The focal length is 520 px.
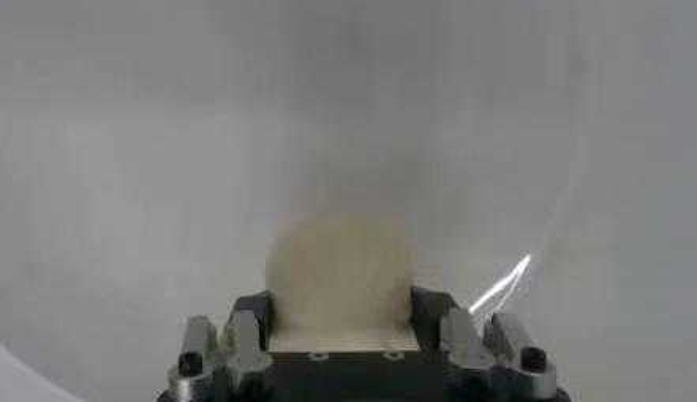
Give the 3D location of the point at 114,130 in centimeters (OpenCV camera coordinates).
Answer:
(-10.7, -3.2, 23.0)

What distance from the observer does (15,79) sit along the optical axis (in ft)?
0.703

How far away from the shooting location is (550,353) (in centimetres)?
31.9

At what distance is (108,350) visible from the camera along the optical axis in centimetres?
24.4

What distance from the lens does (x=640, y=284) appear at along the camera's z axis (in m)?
0.328

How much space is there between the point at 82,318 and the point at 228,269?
0.071m

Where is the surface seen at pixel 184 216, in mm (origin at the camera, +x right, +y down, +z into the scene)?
(-79, 7, 246)

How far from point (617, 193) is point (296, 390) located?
0.244 metres

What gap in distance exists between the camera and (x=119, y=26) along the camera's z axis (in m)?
0.223

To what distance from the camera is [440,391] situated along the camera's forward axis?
0.149m

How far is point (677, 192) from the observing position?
32.3 centimetres

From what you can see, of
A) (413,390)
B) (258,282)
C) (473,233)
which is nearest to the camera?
(413,390)

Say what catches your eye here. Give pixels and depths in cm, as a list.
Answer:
- plate (128, 166): 23.5 cm

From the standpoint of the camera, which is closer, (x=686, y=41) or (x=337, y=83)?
(x=337, y=83)

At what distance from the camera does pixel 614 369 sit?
334 millimetres

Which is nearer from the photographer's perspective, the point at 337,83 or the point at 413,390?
the point at 413,390

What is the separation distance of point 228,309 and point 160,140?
88 millimetres

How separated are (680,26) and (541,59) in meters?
0.099
